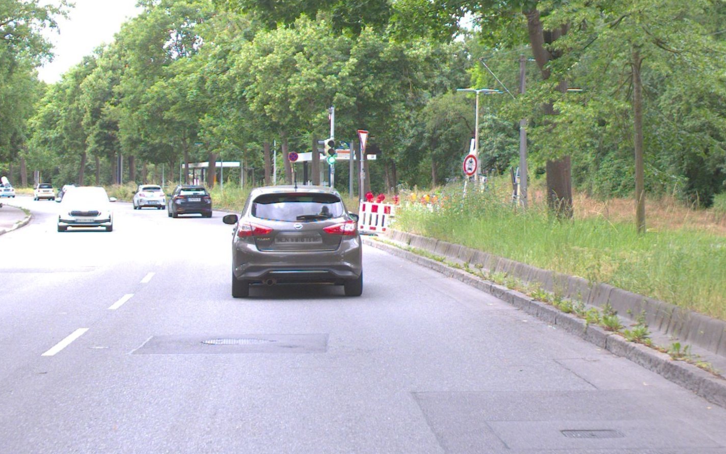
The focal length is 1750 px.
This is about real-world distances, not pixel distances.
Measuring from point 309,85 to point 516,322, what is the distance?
141 feet

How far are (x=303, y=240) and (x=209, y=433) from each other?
11.7 m

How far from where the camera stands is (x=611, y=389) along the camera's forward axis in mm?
13201

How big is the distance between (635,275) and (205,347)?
4970mm

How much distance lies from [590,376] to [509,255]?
1241 cm

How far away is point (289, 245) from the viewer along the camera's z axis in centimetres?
2241

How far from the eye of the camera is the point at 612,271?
2033 cm

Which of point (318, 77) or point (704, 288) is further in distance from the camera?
point (318, 77)

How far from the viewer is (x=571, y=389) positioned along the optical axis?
43.3 ft

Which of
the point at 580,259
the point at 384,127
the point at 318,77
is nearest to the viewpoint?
the point at 580,259

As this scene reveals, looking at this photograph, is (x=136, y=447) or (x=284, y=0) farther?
(x=284, y=0)

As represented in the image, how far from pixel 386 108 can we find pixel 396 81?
1054 millimetres

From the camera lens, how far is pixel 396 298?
2378cm

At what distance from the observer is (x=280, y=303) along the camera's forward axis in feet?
75.6

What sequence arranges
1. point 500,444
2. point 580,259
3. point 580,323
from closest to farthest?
1. point 500,444
2. point 580,323
3. point 580,259

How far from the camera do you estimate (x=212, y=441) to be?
1041 cm

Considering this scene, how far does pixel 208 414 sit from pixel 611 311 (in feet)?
24.5

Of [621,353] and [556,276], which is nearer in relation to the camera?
[621,353]

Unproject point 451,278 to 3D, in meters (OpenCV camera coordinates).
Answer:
(1.43, 0.83, 28.22)

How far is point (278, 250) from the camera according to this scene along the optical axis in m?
22.5

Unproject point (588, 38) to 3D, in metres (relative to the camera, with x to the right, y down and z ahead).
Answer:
(3.74, -3.10, 28.93)

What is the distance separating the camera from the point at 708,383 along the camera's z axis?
497 inches

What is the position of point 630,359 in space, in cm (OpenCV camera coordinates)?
(235, 115, 1533)
